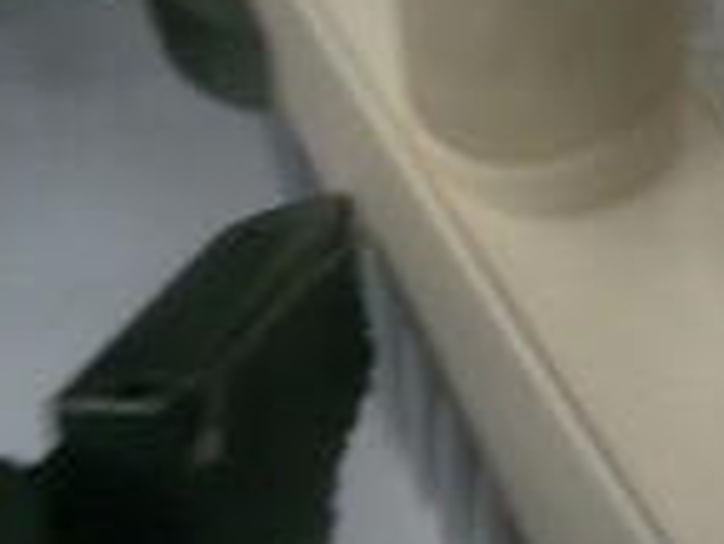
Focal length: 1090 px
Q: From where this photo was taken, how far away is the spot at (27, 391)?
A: It's 11.1 in away.
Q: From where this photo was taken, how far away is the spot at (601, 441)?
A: It's 3.7 in away.
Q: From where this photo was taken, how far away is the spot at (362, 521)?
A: It's 9.2 in away.
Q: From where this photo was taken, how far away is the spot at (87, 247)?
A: It's 11.7 in away.
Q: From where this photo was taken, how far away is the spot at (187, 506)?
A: It's 2.8 in away.
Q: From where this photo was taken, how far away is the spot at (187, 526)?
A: It's 2.8 in away.
